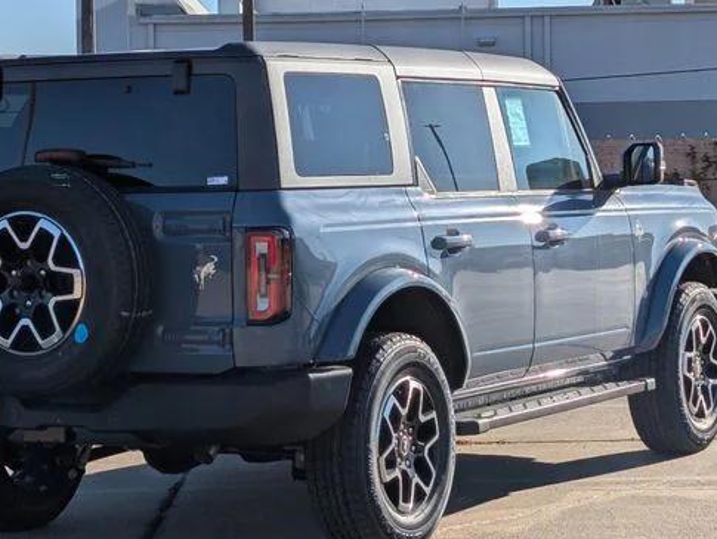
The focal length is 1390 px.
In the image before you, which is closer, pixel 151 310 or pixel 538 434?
pixel 151 310

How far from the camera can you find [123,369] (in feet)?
17.6

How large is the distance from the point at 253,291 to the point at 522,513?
86.5 inches

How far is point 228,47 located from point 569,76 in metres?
35.0

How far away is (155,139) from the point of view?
562 centimetres

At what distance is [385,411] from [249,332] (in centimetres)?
78

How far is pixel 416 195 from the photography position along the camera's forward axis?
615 centimetres

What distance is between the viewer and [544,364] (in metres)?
7.01

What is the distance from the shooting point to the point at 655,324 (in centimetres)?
773

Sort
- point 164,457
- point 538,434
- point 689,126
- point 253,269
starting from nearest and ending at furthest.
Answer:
point 253,269
point 164,457
point 538,434
point 689,126

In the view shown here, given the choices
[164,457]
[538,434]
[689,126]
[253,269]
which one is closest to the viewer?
[253,269]

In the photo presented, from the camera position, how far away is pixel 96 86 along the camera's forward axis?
19.0 feet

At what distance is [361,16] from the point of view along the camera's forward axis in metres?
39.2

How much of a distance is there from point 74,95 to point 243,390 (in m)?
1.54

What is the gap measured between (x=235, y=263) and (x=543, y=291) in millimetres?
2091

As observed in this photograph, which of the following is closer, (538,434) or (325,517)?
(325,517)

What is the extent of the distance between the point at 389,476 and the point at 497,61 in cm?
250

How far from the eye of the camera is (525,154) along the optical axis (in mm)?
7123

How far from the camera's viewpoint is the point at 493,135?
22.6ft

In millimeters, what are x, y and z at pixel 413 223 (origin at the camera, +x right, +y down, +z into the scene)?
(235, -197, 6019)

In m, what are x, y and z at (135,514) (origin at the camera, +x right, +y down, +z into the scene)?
(-1.12, 1.23, 6.93)

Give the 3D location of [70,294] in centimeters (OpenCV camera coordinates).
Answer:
(-110, 10, 528)

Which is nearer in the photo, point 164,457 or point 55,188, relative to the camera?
point 55,188
